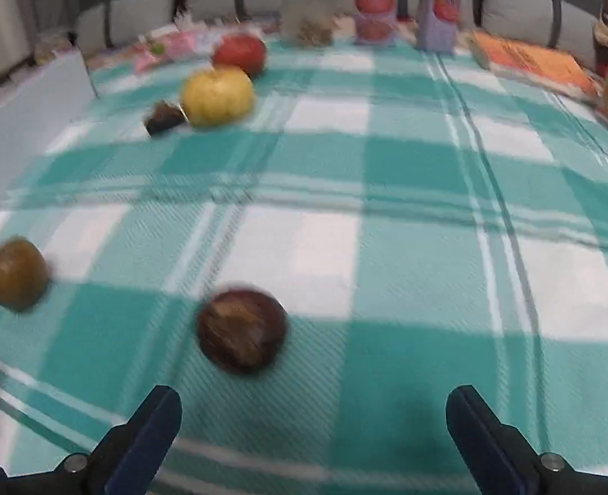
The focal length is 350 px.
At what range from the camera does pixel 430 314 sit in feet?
0.526

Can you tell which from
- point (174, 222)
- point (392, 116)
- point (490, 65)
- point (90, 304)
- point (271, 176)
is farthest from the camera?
point (490, 65)

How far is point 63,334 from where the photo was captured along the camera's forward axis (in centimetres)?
16.5

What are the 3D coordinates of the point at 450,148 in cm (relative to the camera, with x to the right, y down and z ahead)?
(11.9, -8.5, 26.1)

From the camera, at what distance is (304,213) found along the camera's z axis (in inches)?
8.45

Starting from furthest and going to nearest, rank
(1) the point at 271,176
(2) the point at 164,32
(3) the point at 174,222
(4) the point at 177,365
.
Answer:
(2) the point at 164,32
(1) the point at 271,176
(3) the point at 174,222
(4) the point at 177,365

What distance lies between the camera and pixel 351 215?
0.693 feet

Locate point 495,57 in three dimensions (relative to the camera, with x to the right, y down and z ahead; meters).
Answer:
(0.283, -0.300, 0.411)

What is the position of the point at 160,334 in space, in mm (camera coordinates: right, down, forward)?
(-74, 42, 162)

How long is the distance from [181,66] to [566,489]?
2.030 ft

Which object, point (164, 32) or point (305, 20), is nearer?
point (305, 20)

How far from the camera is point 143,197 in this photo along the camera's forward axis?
0.244 m

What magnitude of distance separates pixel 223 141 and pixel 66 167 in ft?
0.611

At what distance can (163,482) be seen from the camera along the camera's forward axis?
112 millimetres

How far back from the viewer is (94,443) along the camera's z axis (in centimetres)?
12.2

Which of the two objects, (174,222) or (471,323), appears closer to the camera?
(471,323)

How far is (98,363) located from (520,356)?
0.709 feet

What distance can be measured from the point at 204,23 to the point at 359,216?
1274mm

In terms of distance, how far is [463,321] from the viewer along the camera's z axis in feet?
0.511

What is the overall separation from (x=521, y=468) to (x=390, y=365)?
88 millimetres

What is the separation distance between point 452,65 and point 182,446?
0.533 meters

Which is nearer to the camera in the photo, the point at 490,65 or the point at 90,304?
the point at 90,304

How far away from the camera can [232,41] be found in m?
0.364
